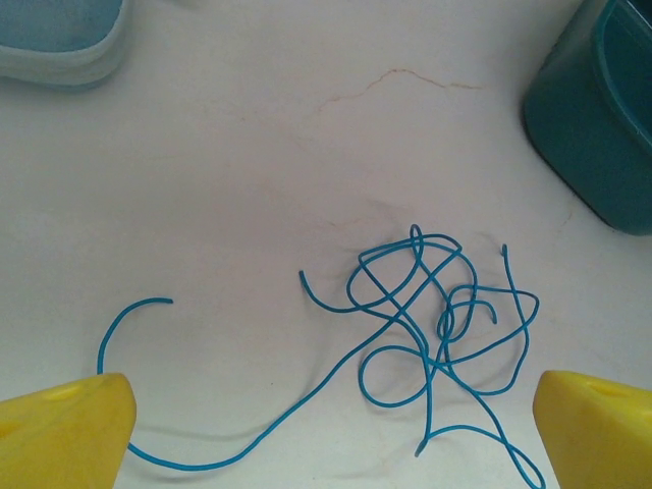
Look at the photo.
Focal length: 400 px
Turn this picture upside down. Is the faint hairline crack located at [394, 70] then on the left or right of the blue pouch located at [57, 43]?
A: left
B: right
A
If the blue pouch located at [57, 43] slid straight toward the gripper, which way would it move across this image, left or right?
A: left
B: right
B
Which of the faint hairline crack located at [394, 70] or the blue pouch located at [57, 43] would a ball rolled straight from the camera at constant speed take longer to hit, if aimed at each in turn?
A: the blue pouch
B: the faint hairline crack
B
